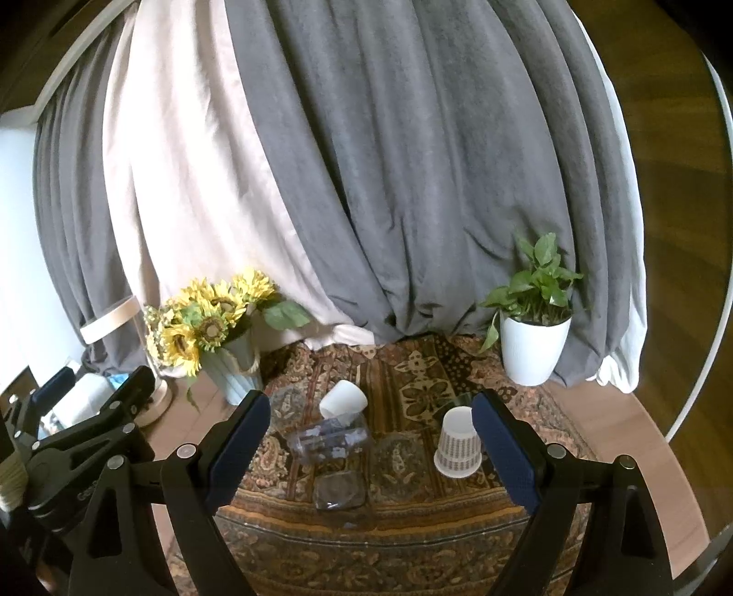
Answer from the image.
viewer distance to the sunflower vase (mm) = 486
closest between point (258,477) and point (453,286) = point (258,477)
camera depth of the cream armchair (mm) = cream armchair not visible
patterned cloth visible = YES
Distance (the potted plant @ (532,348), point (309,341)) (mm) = 478
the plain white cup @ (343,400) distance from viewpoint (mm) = 446
